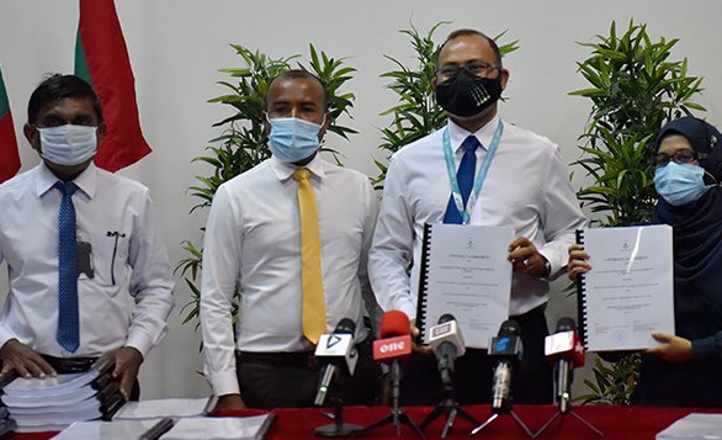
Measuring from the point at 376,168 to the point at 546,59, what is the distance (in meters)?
1.03

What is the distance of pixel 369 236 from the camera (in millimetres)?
3351

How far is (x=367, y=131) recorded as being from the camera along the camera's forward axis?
4810mm

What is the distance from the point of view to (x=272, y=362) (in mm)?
3184

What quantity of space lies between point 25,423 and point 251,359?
0.88 meters

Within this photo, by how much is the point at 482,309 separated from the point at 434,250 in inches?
9.0

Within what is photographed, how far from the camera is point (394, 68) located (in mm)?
4806

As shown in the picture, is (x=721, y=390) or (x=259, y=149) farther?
(x=259, y=149)

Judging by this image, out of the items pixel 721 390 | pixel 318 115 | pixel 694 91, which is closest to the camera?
pixel 721 390

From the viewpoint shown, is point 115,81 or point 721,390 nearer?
point 721,390

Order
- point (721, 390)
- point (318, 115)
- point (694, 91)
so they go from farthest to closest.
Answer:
point (694, 91) > point (318, 115) > point (721, 390)

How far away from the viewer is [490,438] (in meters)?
2.31

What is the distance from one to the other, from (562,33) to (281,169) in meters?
2.11

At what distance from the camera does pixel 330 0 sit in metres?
4.83

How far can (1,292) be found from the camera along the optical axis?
4.87 meters

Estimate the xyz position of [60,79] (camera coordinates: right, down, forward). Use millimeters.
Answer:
(-991, -464, 3082)

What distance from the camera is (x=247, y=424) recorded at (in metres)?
2.39

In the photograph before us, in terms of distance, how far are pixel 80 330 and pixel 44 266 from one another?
24 cm

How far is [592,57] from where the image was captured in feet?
14.6

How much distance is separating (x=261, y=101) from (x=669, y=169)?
1.99 m

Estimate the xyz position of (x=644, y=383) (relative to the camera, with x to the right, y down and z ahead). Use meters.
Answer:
(0.87, 0.50, 2.86)

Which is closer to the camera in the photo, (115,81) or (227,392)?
(227,392)

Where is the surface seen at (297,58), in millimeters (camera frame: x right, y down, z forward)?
(-328, -836, 4826)
